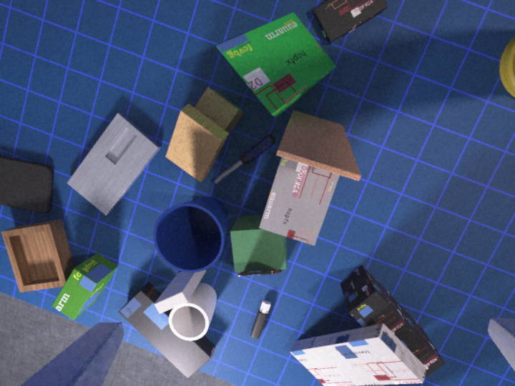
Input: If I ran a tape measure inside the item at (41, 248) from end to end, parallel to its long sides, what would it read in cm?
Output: 7.4
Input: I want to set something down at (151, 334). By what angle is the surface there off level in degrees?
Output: 0
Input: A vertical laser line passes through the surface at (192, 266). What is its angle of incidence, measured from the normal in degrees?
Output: 82
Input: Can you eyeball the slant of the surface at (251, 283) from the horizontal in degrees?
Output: 0
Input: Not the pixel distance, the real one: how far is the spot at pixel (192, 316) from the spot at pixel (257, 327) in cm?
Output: 9.2
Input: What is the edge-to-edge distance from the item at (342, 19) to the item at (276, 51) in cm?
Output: 0.9
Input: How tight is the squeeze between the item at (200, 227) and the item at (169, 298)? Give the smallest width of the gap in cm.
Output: 2.9
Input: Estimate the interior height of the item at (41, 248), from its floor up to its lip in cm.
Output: 1.7
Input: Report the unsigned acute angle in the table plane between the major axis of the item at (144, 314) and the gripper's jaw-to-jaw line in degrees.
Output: 47
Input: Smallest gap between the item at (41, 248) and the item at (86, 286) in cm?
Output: 0.6
